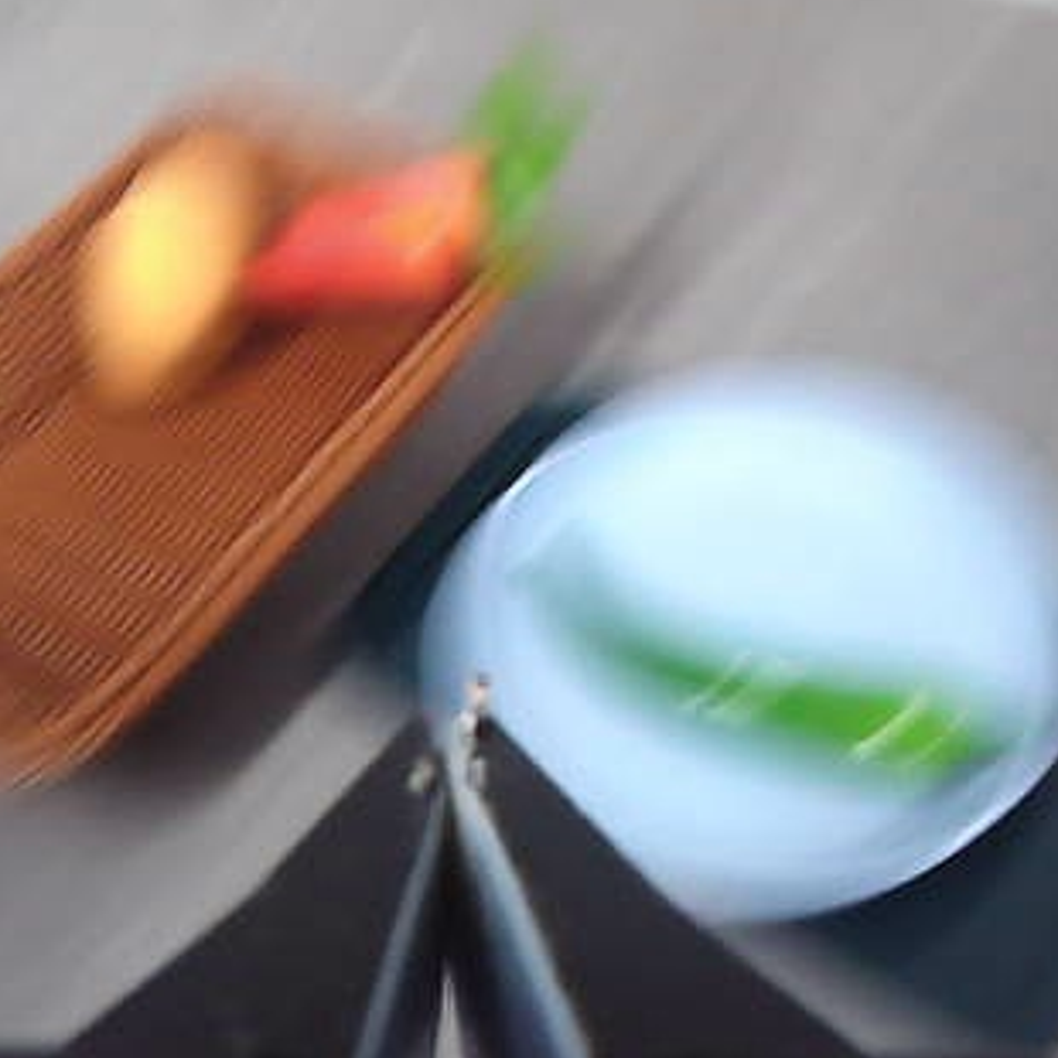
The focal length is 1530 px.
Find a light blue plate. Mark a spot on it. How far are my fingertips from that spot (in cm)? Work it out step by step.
Where the fingertips would meet: pixel (462, 828), depth ≈ 12.3 cm
Light blue plate: pixel (813, 513), depth ≈ 55.0 cm
Forward = object depth - fingertip depth = 55.0 - 12.3 = 42.7 cm
Right of the fingertips ≈ 12.9 cm
Down from the fingertips ≈ -1.0 cm
Distance = √(forward² + right² + down²) = √(42.7² + 12.9² + (-1.0)²) = 44.6 cm
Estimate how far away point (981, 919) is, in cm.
45.2
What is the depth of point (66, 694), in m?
0.532
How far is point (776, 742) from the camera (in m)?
0.493
